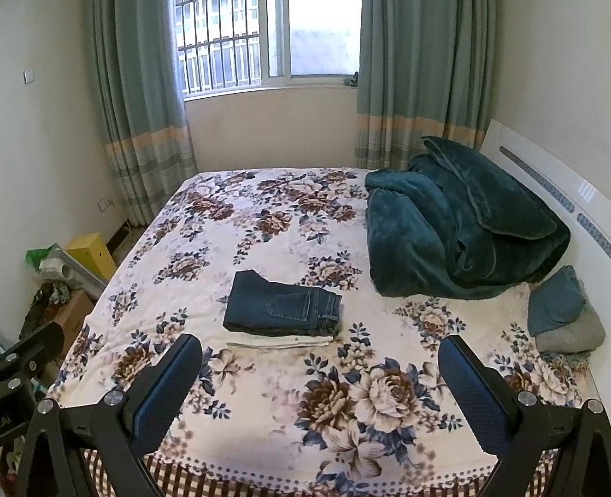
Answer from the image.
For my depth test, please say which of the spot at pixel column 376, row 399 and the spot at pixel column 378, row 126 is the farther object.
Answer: spot at pixel column 378, row 126
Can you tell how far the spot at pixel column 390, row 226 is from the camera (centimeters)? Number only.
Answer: 92.4
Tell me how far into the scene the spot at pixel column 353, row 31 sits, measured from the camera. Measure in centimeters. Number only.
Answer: 140.5
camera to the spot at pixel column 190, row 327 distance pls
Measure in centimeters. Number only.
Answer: 80.7
